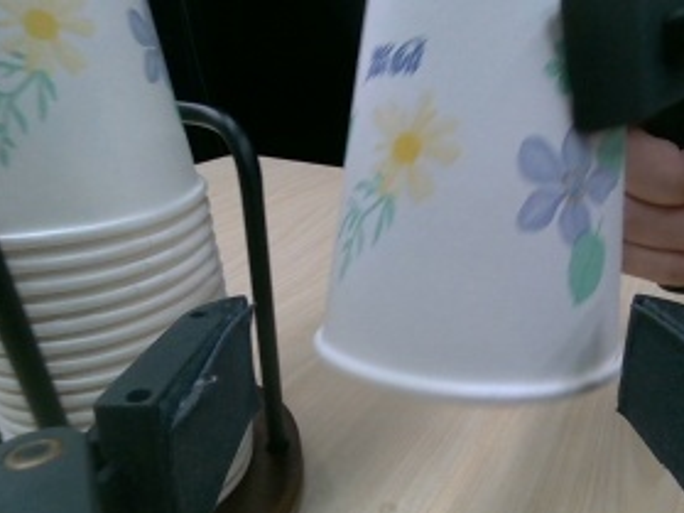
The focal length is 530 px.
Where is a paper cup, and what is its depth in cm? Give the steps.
Pixel: (474, 308)
Edge pixels: (344, 196), (619, 202)
Size in pixels = √((619 - 344)² + (202 - 196)²) = 275 px
True size ≈ 5.4 cm
Distance = focal length · true size / size in pixels = 530 · 5.4 / 275 = 10.4 cm
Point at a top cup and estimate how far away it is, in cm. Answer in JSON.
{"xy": [18, 84], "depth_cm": 10.8}
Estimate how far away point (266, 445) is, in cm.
19.8
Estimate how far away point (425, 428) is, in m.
0.227
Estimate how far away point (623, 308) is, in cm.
32.2
